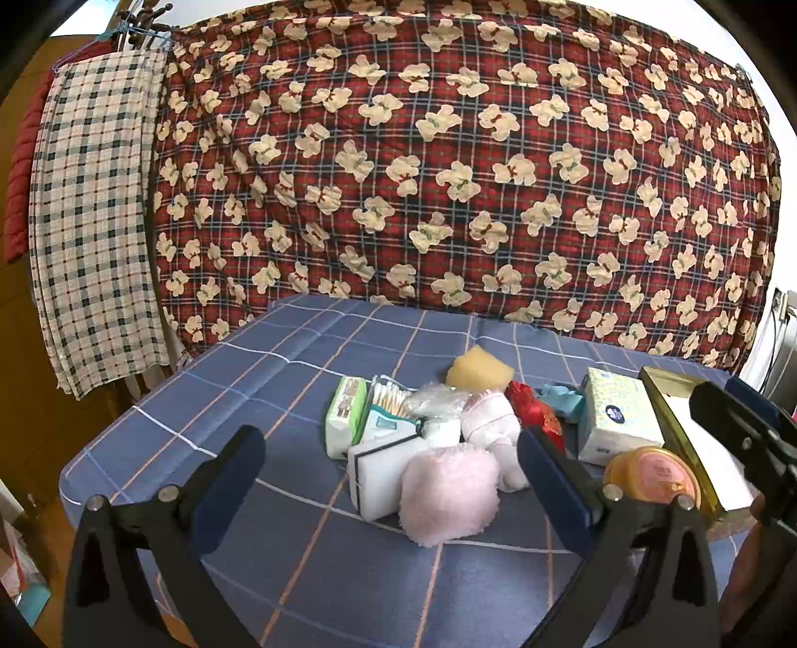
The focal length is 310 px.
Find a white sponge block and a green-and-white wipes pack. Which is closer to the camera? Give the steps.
White sponge block: at (374, 471), depth ≈ 19.4 cm
Green-and-white wipes pack: at (344, 413), depth ≈ 24.6 cm
Comparison: 19.4 < 24.6
Closer to the camera: white sponge block
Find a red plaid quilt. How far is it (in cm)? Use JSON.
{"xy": [448, 165], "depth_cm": 45.5}
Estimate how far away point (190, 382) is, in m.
0.33
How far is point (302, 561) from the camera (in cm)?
16.5
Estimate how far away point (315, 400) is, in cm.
33.2
